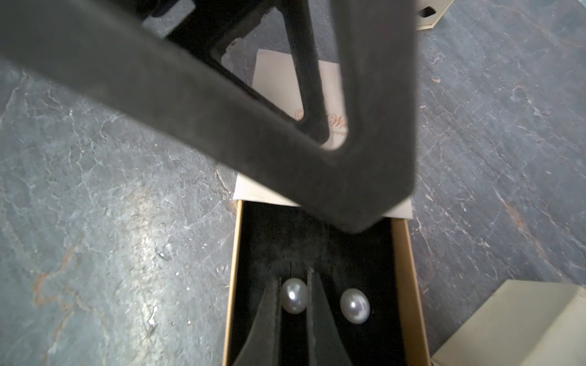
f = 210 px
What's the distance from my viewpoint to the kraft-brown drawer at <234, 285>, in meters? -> 0.095 meters
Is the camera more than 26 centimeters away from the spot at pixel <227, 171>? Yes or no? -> no
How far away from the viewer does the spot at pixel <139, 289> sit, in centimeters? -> 10.8 centimeters
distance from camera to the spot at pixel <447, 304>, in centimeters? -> 12.9 centimeters
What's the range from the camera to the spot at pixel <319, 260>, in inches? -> 4.2 inches
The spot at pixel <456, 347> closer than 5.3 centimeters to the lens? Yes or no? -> no
